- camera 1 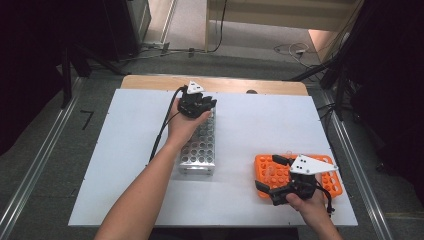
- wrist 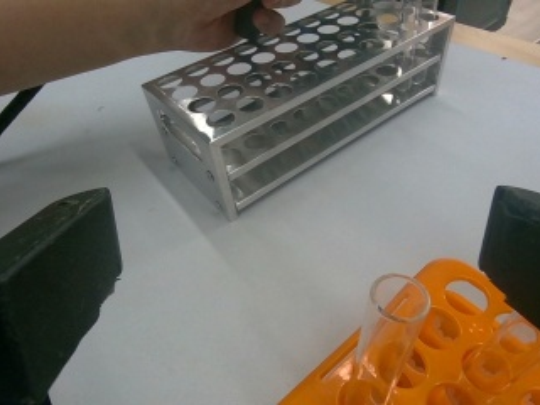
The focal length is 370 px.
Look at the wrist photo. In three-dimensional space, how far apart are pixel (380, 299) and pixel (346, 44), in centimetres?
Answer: 24.1
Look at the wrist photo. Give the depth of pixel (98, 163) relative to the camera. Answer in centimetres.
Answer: 33.4
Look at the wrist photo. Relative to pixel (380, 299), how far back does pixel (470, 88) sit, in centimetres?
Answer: 25.8
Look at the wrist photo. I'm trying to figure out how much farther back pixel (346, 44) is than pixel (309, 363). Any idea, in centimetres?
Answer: 9.1
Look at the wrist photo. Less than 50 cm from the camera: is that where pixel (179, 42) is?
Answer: Yep
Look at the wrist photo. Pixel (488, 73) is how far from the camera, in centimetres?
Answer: 37.4
